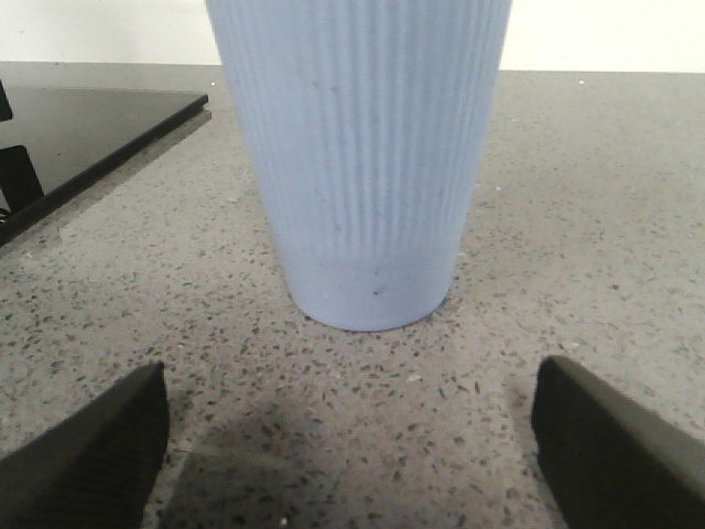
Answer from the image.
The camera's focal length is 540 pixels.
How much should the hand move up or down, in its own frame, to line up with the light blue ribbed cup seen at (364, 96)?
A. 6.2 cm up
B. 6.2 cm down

A.

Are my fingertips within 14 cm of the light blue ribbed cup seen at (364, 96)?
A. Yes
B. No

A.

